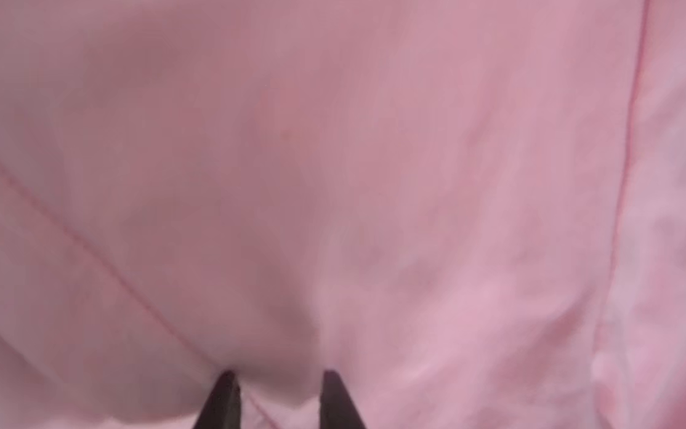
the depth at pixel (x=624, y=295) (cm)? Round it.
Roughly 13 centimetres.
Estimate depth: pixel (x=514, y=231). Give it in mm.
Maybe 111 millimetres.
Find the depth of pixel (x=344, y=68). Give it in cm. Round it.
It's about 8 centimetres away.
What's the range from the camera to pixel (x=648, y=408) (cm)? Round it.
15 centimetres or so.
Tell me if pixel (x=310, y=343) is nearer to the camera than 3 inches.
no
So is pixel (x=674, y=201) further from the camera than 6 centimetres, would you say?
yes
